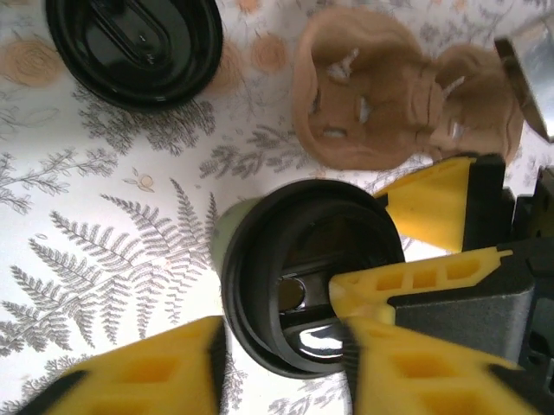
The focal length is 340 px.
Operator: If the photo were rotated 180 degrees, which side of the brown pulp cup carrier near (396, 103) would the black lid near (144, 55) be on, left or right? Return JSON.
Robot: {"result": "right"}
Operator: Would pulling the brown pulp cup carrier toward the black lid mean dragging it to the left in the image? Return JSON.
Robot: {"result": "yes"}
